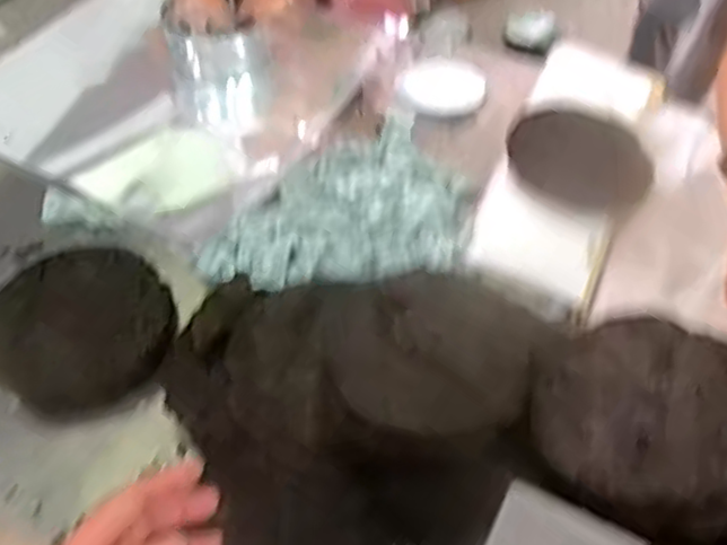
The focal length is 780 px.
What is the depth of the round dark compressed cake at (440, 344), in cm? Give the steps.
Opposite edges: (323, 333), (558, 333)
Actual size ~ 23.6 cm
Size in the image = 558 - 323 = 235 px
Depth = focal length * actual size / size in the image = 780 * 23.6 / 235 = 78.3 cm
